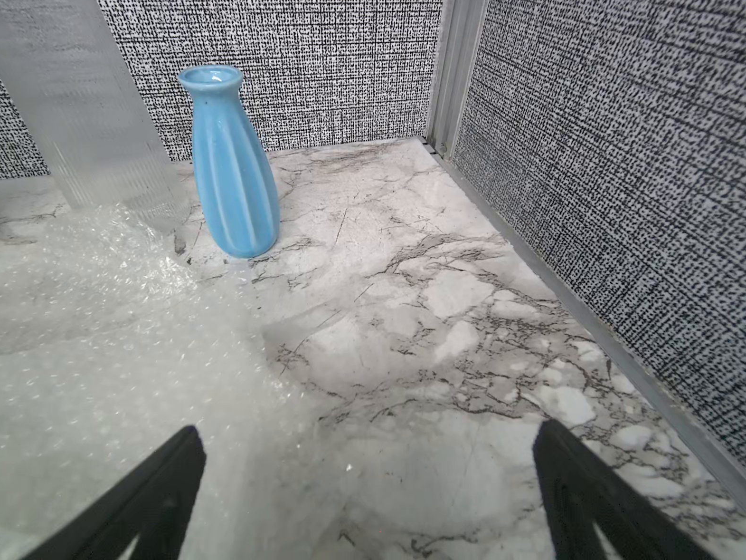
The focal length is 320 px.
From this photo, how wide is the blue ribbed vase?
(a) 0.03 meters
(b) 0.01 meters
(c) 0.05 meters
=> (c) 0.05 meters
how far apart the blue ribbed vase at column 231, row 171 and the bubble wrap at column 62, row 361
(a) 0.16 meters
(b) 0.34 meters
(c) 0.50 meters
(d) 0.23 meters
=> (a) 0.16 meters
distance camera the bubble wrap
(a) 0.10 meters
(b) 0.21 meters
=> (b) 0.21 meters
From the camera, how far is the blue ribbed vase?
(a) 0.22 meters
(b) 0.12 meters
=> (a) 0.22 meters
